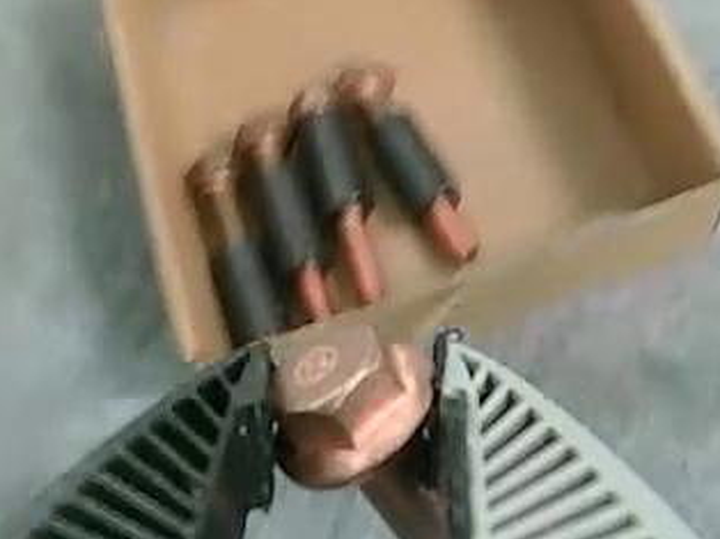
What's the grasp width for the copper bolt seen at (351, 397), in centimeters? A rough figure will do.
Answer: 2 cm
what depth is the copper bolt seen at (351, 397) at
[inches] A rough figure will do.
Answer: 5 in
